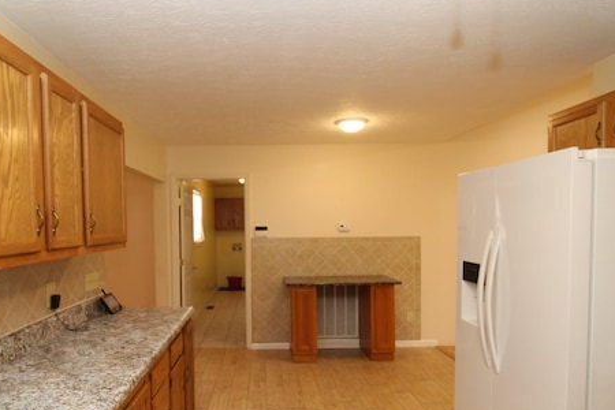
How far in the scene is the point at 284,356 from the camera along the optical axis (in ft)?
13.9

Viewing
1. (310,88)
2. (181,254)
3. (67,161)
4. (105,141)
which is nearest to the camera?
(67,161)

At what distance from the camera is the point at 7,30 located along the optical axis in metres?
1.75

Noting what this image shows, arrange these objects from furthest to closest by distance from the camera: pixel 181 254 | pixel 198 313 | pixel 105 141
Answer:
pixel 198 313 → pixel 181 254 → pixel 105 141

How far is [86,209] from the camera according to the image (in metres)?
1.73

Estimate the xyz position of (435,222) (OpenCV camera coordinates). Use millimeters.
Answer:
(1482, 222, 4820)

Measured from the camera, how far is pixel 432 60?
246 centimetres

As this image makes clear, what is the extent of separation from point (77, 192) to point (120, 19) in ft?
2.70

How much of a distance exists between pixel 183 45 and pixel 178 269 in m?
3.04

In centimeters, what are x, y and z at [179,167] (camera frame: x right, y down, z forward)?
(-151, -43, 454)

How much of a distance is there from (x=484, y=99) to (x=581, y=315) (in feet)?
6.68

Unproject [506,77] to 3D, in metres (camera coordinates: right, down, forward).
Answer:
(1.27, -0.81, 2.78)

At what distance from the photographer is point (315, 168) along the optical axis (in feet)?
15.4

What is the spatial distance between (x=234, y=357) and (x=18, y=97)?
3535 mm

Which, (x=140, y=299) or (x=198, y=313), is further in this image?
(x=198, y=313)

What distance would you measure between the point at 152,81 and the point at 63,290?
142 cm

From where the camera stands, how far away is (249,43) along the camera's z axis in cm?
211

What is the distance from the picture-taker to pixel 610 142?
2.16 m

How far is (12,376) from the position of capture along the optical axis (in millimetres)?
1380

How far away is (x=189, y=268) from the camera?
16.2 feet

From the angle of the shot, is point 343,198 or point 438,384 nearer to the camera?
point 438,384

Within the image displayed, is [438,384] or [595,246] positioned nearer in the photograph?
[595,246]

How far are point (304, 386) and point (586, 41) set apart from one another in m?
3.13
